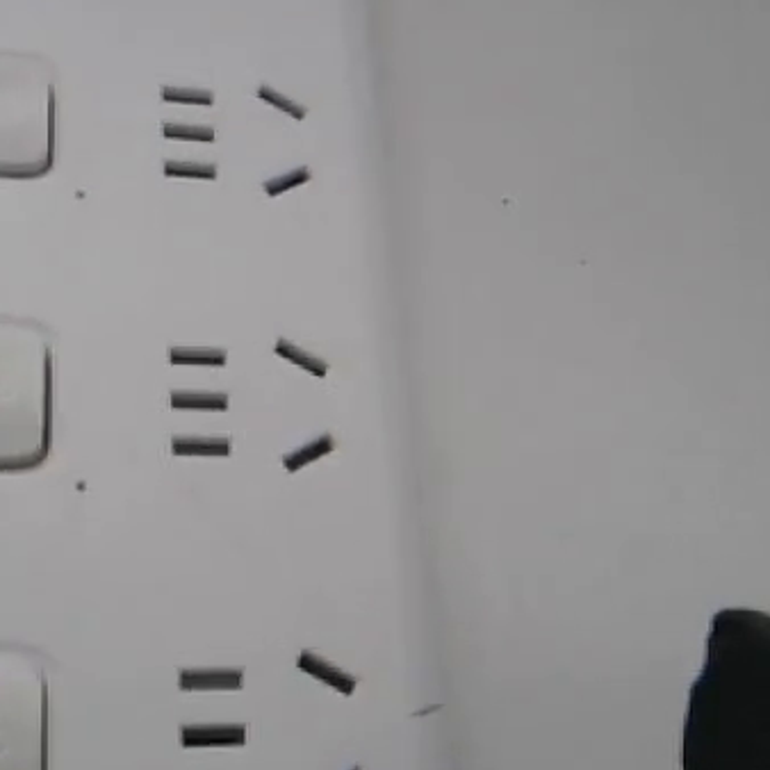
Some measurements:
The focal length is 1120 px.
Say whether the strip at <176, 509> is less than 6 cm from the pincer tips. yes
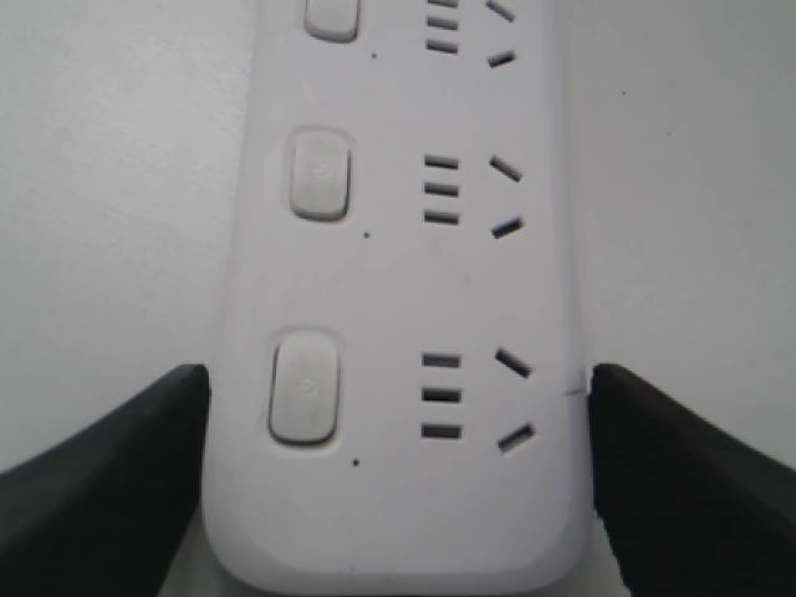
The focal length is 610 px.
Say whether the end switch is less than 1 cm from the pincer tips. no
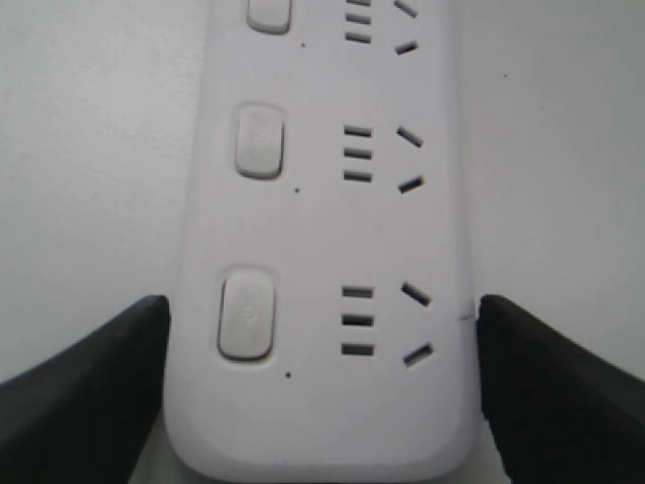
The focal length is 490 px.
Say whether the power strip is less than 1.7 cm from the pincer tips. no
